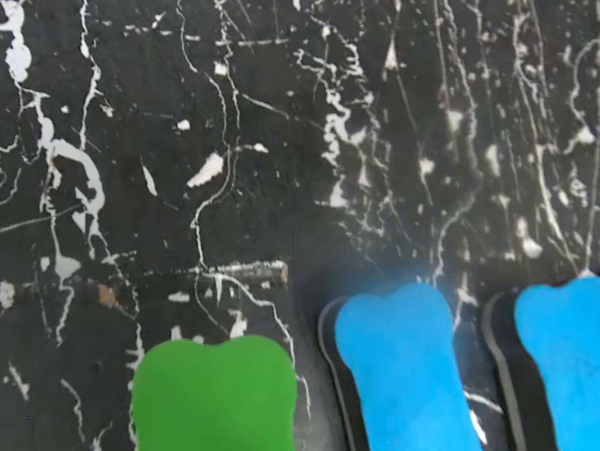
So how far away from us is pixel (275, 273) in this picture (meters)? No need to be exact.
That's 0.15 m.
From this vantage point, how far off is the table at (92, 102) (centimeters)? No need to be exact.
14 cm from the camera.
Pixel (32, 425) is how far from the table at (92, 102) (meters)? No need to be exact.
0.10 m
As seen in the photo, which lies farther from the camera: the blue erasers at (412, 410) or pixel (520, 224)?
Pixel (520, 224), by depth.
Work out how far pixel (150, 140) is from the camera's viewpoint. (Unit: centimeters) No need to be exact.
15 cm from the camera.
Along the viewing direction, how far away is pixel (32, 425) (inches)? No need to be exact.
5 in or so.
